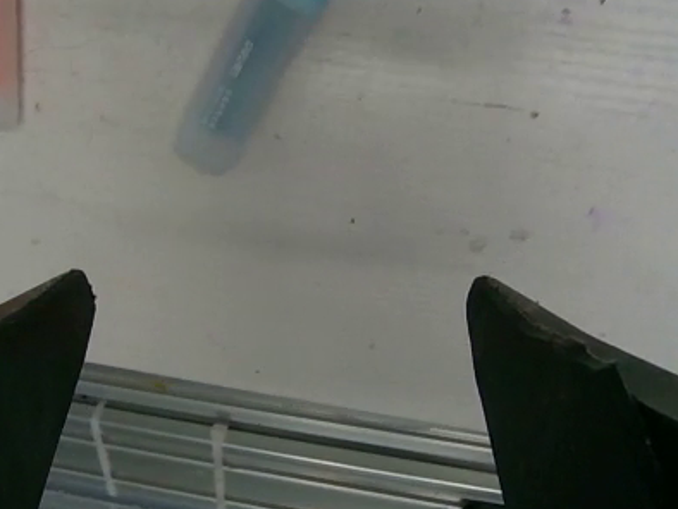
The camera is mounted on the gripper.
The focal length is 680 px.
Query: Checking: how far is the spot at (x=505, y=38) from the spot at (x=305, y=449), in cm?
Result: Around 22.6 cm
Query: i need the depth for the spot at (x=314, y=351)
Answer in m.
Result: Around 0.304 m
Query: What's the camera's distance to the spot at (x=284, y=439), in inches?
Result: Around 13.7 in
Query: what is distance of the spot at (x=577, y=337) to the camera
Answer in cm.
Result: Around 11.1 cm
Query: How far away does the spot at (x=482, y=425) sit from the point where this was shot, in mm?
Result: Around 315 mm
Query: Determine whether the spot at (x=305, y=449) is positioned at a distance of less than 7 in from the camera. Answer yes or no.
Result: No
